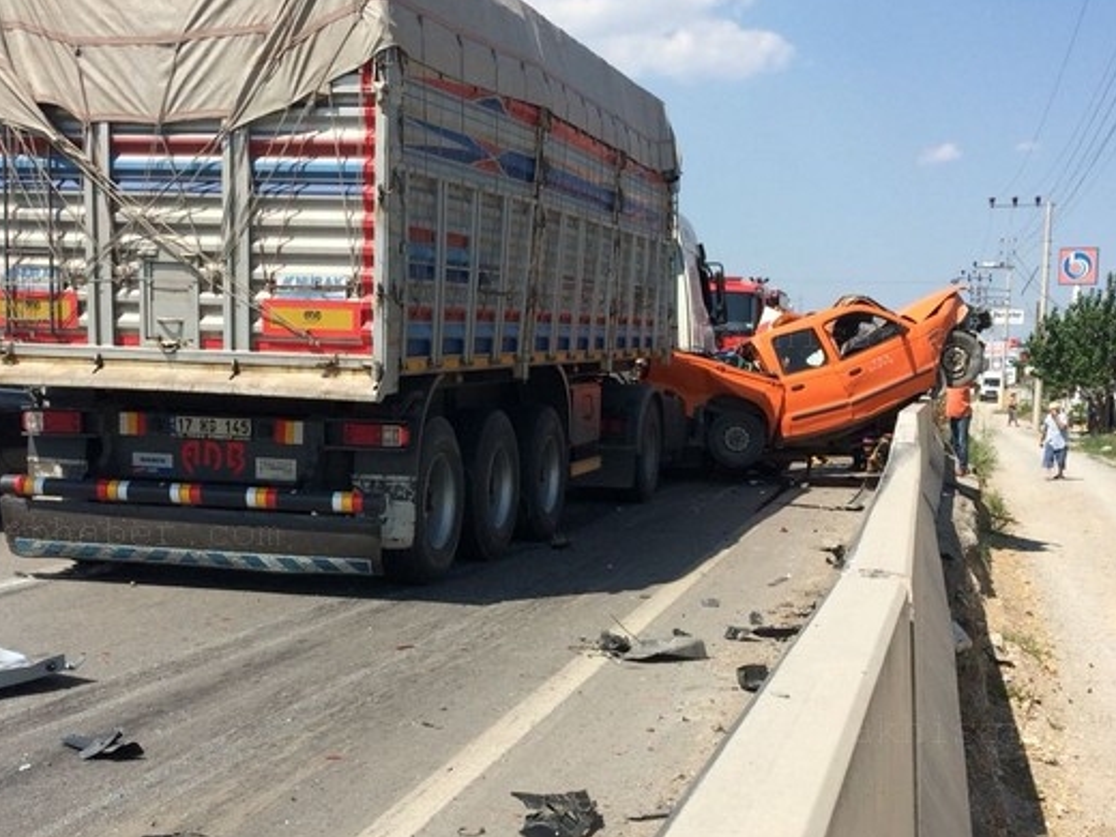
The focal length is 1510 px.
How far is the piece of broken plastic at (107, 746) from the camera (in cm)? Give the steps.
Edge pixels: (64, 749), (139, 742)
Real span ≈ 31.3 cm
Span in the image = √((139 − 64)² + (749 − 742)²) = 75 px
Depth = focal length × real span ÷ span in the image = 1510 × 31.3 ÷ 75 = 630.2 cm
